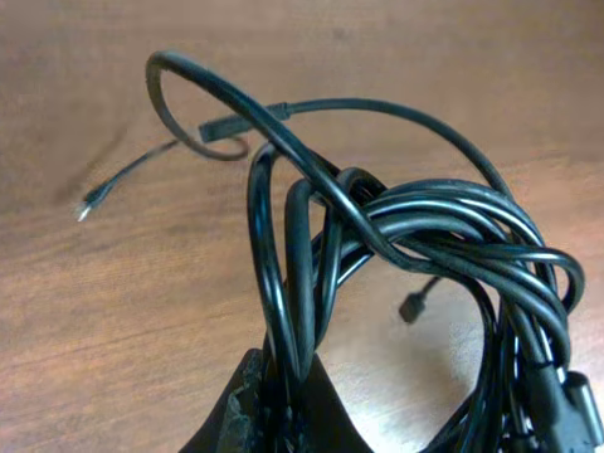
camera to pixel (193, 322) distance pls
A. 0.429 meters B. 0.124 meters C. 0.284 meters D. 0.187 meters
C
In three-dimensional space, how far apart are pixel (156, 390) and pixel (193, 322)?
A. 0.049 meters B. 0.099 meters C. 0.012 meters D. 0.024 meters
A
From this vantage point, how far off is pixel (156, 390)?
A. 0.690 meters B. 0.266 meters C. 0.429 meters D. 1.110 meters
B
Give me the depth of pixel (185, 190).
A. 0.302 meters B. 0.484 meters
A
From where the camera sits, does pixel (556, 208) lie nearer than pixel (111, 366)?
A. No B. Yes
A
What is the Euclidean distance between pixel (69, 87) and pixel (185, 190)?
A. 0.306 meters B. 0.218 meters C. 0.155 meters D. 0.111 meters
D
distance from camera to pixel (184, 419)?
A. 0.268 meters B. 1.617 meters C. 0.889 meters D. 0.488 meters
A
